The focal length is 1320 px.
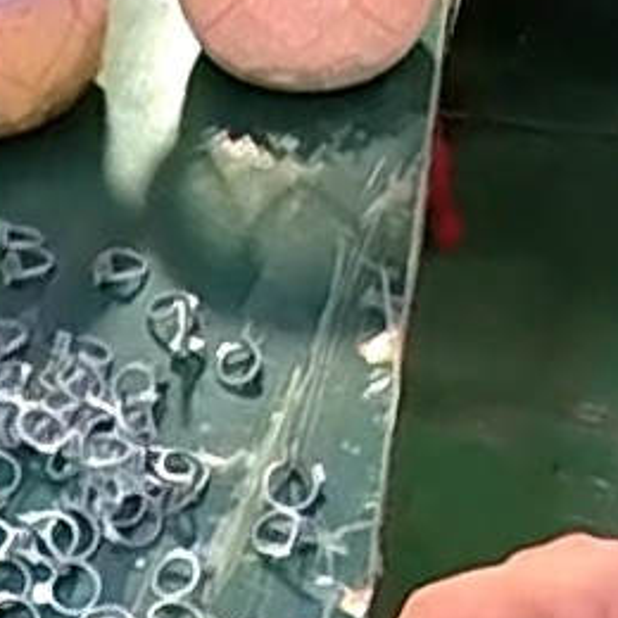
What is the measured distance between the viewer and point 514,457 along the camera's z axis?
1365mm

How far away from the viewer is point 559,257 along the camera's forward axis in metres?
1.46

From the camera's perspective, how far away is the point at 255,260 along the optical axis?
1.707 ft

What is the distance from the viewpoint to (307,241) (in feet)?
1.75

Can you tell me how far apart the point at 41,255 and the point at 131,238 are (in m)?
0.04

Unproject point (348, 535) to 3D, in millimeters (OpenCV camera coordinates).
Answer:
(13, 74, 427)

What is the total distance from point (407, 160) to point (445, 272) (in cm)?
96.4

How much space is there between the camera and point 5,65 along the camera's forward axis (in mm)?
530

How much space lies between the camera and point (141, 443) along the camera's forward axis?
0.45m

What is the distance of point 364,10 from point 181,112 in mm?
93

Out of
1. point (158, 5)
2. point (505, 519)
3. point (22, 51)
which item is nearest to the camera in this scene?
point (22, 51)

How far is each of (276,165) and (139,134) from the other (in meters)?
0.06

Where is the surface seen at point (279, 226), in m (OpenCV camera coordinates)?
(-0.012, -0.033, 0.541)

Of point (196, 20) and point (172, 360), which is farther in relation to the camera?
point (196, 20)

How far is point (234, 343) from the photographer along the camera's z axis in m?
0.48

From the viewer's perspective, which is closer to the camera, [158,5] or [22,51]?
[22,51]

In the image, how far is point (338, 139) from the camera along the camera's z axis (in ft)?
1.88

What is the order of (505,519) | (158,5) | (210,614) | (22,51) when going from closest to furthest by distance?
(210,614) → (22,51) → (158,5) → (505,519)

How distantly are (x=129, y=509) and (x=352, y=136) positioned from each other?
0.699 feet

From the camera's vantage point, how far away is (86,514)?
0.43 metres

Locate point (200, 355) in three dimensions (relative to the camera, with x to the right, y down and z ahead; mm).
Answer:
(-40, 17, 480)

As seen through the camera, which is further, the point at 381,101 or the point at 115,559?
the point at 381,101

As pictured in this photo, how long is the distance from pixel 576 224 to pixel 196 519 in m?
1.06
